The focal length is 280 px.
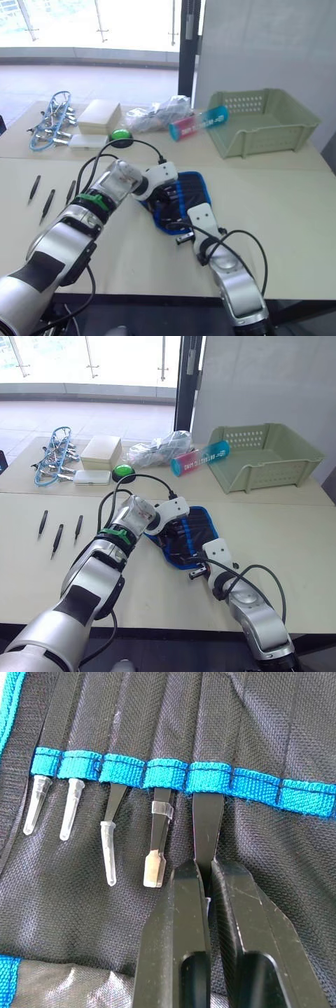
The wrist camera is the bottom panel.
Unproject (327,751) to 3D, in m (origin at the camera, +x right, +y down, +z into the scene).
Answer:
(0.059, -0.033, 0.098)

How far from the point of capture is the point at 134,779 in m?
0.109

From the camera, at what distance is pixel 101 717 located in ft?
0.377

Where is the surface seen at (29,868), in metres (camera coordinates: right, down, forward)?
(-0.052, 0.011, 0.106)

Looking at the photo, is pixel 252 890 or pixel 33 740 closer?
pixel 252 890

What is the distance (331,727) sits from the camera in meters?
0.100

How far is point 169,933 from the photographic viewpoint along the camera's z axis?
0.062 meters

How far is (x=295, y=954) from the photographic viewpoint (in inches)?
2.22

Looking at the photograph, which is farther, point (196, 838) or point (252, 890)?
point (196, 838)

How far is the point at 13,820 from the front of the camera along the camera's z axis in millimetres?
114

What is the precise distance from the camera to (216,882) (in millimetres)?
82

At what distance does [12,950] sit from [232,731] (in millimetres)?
118

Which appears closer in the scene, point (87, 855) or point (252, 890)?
point (252, 890)

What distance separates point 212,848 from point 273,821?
0.025 m

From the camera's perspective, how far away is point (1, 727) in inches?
4.73

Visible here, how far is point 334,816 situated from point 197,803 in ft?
0.163

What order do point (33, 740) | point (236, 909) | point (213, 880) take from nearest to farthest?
point (236, 909) → point (213, 880) → point (33, 740)

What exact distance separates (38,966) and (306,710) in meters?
0.140

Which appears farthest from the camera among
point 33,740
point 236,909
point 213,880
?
point 33,740

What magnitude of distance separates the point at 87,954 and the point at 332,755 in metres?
0.116

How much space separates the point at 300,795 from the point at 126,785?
0.216 ft

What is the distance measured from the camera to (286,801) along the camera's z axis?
0.099 meters

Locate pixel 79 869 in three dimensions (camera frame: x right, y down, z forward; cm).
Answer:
(-3.3, 1.1, 10.6)
